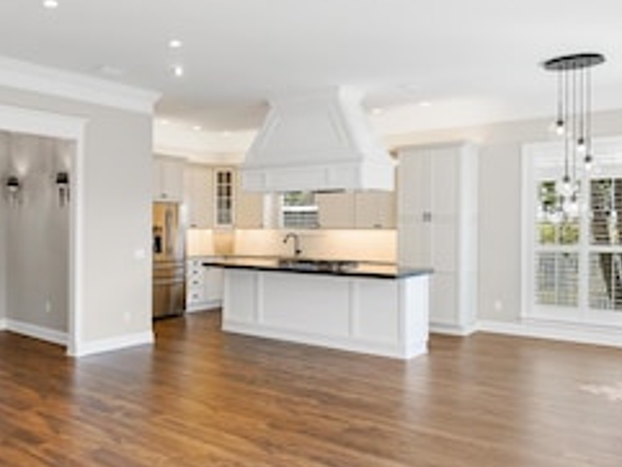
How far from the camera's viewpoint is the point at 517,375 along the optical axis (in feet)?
22.0

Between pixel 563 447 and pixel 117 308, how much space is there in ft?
14.3

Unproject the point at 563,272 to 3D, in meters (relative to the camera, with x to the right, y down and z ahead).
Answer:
(2.91, 0.43, 8.75)

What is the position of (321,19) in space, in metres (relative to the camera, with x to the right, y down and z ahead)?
(0.03, -1.60, 4.81)

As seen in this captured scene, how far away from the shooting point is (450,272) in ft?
29.4

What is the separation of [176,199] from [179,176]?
44cm

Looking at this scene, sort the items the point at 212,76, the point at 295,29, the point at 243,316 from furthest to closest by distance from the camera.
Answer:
the point at 243,316 → the point at 212,76 → the point at 295,29

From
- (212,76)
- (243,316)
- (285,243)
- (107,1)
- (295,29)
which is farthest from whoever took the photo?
(285,243)

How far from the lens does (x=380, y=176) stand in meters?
7.65

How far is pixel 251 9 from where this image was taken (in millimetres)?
4459

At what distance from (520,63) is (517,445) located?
3.64m

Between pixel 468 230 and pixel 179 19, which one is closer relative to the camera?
pixel 179 19

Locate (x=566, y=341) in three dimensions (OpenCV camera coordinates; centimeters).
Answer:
(288, 126, 867)

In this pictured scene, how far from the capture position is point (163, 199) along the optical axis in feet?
31.2

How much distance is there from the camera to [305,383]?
19.5 feet

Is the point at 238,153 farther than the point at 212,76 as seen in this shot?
Yes

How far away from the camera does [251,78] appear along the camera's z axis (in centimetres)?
659

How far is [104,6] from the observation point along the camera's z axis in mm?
4191

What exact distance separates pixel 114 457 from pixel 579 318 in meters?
6.48

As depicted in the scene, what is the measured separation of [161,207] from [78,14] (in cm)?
539

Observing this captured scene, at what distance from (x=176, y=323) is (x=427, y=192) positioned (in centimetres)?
385

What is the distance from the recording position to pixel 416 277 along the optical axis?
740 centimetres

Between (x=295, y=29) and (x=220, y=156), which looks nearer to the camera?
(x=295, y=29)
